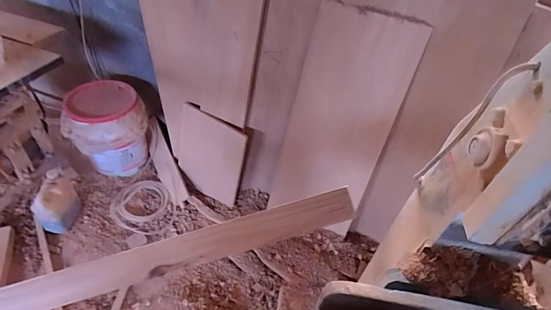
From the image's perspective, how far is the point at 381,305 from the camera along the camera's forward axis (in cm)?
49.8

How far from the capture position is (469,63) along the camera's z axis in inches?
42.32

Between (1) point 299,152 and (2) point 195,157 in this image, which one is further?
(2) point 195,157

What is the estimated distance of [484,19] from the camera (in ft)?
3.177

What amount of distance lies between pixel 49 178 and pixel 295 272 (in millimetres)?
1068

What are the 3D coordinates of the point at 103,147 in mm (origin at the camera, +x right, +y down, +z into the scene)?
(-779, -36, 1522)

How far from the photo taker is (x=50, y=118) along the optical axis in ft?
6.337

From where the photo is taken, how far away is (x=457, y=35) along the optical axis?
1.026m

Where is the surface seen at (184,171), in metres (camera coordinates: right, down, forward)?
(-0.470, 0.084, 1.737)

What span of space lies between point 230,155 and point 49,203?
29.54 inches

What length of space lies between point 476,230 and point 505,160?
0.098m

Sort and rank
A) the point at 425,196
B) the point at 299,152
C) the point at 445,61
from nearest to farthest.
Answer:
1. the point at 425,196
2. the point at 445,61
3. the point at 299,152

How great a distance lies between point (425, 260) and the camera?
62.8 centimetres

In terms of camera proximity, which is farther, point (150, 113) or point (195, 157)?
point (150, 113)

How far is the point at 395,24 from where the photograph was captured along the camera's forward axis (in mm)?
1093

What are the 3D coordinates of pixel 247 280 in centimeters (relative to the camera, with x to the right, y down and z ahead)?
(-11.4, 52.1, 139.5)

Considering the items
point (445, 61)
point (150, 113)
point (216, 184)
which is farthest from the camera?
point (150, 113)

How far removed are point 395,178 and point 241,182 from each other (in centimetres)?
69.6

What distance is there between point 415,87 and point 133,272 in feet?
3.596

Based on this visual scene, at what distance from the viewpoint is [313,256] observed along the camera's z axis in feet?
4.599

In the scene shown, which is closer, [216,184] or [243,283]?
[243,283]

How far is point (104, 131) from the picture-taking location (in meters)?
1.493

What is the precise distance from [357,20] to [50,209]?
134.6 centimetres
